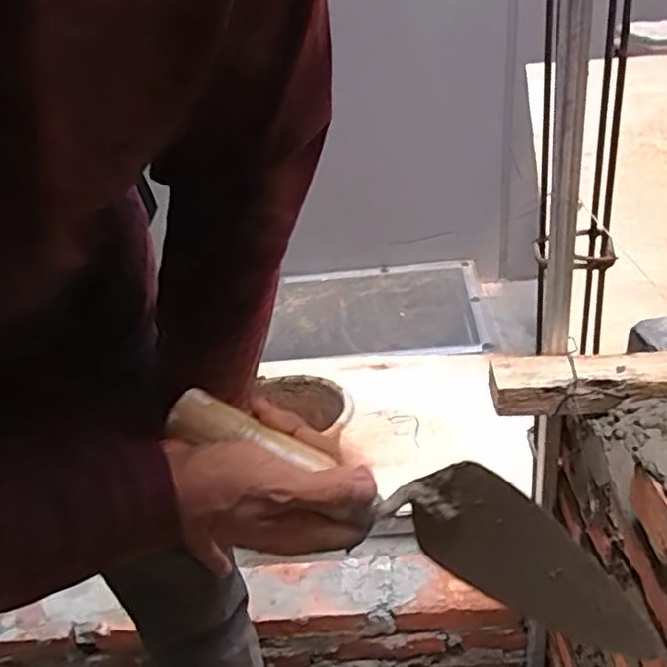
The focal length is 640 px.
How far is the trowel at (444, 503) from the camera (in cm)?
38.0
